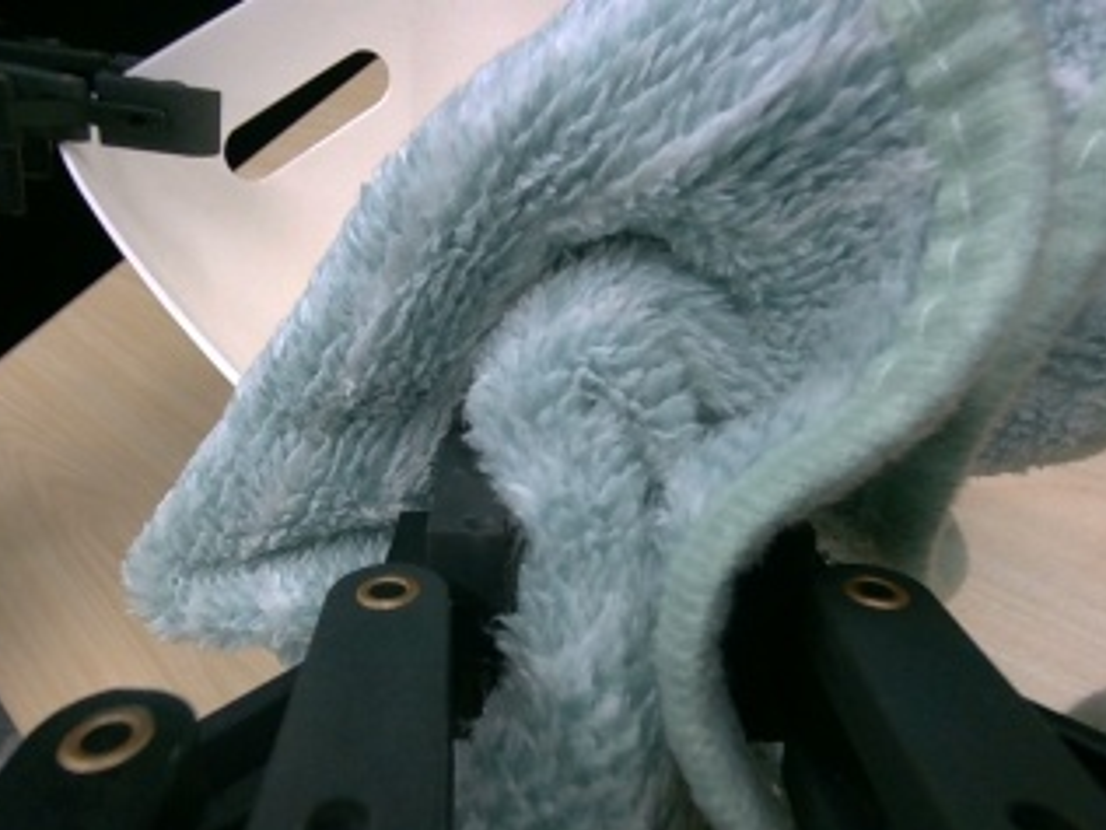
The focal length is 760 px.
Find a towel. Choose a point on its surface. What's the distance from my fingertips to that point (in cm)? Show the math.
Where the fingertips would meet: at (576, 464), depth ≈ 11.2 cm
Towel: at (687, 264), depth ≈ 7.5 cm
Ahead = object depth - fingertip depth = 7.5 - 11.2 = -3.7 cm
Right of the fingertips ≈ 0.8 cm
Down from the fingertips ≈ -2.2 cm
Straight-line distance = √(ahead² + right² + down²) = √((-3.7)² + 0.8² + (-2.2)²) = 4.4 cm
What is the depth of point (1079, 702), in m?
0.191
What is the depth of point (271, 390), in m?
0.081
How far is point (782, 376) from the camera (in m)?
0.074
